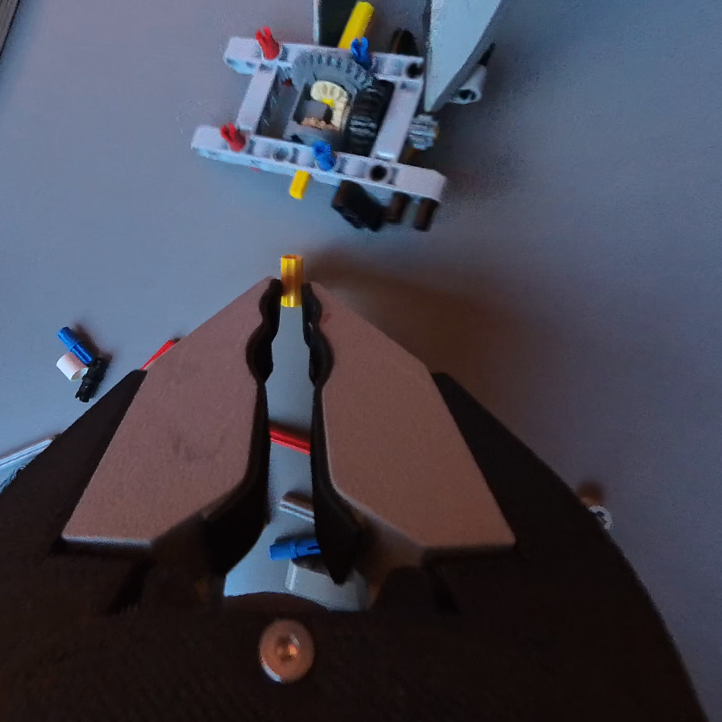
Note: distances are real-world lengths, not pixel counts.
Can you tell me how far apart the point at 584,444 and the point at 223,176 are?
0.15 metres

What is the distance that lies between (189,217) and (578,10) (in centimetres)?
14.9

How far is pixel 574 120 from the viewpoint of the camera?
158 mm

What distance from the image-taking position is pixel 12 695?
0.04 m

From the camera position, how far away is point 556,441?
156mm

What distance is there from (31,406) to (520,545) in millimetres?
167

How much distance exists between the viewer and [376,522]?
0.07 m

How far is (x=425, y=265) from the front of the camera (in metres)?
0.16

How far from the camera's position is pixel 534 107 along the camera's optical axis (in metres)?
0.16

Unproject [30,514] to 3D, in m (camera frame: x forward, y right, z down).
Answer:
(0.063, -0.049, 0.022)

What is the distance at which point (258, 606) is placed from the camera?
0.508ft

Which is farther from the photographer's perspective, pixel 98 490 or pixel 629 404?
pixel 629 404

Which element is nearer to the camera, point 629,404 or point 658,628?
point 658,628

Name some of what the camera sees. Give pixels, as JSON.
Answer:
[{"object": "small yellow bush", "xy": [290, 279]}]

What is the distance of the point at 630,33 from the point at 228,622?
0.20 meters

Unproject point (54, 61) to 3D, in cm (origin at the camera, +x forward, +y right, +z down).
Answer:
(15.7, -12.0, -11.8)

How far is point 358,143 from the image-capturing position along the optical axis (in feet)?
0.44
